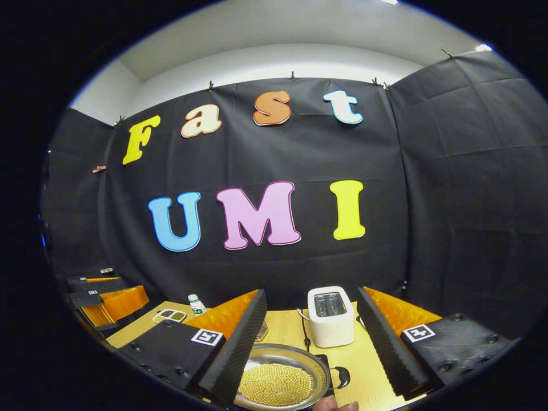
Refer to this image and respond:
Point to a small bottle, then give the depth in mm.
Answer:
[194, 305], 540 mm

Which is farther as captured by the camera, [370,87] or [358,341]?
[370,87]

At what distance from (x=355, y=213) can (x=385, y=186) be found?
25.1cm

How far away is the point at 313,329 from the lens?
39.0 centimetres

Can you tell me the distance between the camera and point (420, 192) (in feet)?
2.50

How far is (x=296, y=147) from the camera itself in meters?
0.89

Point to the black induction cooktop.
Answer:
[322,361]

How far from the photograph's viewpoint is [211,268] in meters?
0.87

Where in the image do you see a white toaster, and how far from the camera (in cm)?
(330, 317), 38.6 cm

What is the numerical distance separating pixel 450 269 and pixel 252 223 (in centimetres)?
103.2

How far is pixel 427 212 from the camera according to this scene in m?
0.71

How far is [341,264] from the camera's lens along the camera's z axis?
2.725 feet

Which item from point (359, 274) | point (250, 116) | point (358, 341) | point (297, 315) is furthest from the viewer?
point (250, 116)

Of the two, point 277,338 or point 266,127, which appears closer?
point 277,338

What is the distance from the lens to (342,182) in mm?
862

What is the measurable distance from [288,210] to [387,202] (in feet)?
1.74

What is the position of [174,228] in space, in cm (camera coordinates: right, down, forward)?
(-53.3, 12.7, 86.8)

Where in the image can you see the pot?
(279, 379)

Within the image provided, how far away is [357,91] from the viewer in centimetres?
93.5

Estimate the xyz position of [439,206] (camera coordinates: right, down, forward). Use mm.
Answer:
(810, 1, 644)

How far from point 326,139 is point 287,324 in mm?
1001
